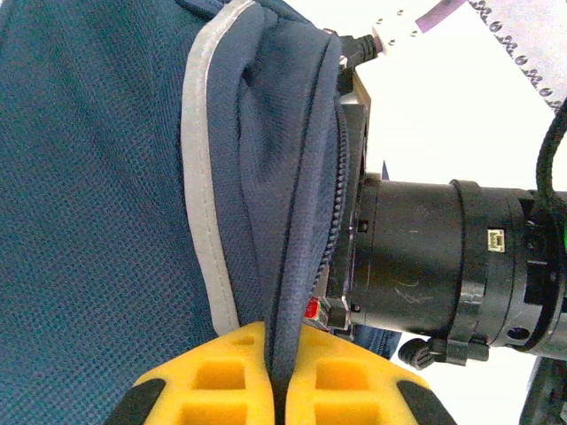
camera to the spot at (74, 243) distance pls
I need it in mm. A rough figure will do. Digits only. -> 134
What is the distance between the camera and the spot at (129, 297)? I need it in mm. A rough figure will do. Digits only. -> 127
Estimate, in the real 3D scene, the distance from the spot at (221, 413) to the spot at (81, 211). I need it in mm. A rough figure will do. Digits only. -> 108
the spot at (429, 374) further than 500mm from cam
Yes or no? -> No.
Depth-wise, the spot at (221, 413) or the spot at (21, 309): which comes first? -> spot at (221, 413)
